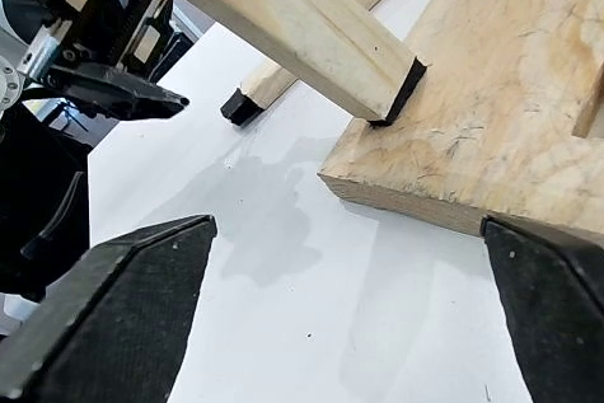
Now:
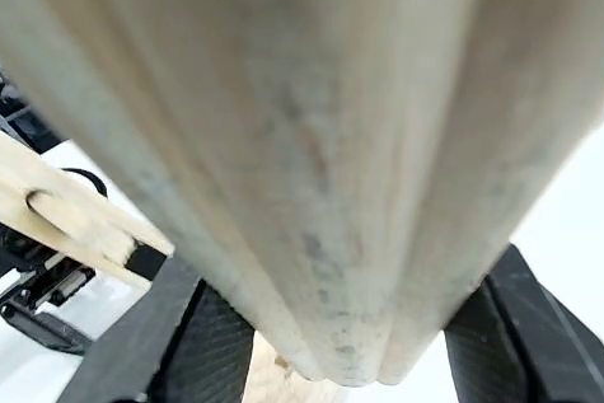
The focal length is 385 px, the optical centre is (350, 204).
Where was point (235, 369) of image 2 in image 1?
on the gripper
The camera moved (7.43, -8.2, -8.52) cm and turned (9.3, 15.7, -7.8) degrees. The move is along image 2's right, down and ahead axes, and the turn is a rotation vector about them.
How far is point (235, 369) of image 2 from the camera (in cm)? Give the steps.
Match in image 1: it moves with the camera, so can't triangulate
Depth ≈ 7.5 cm
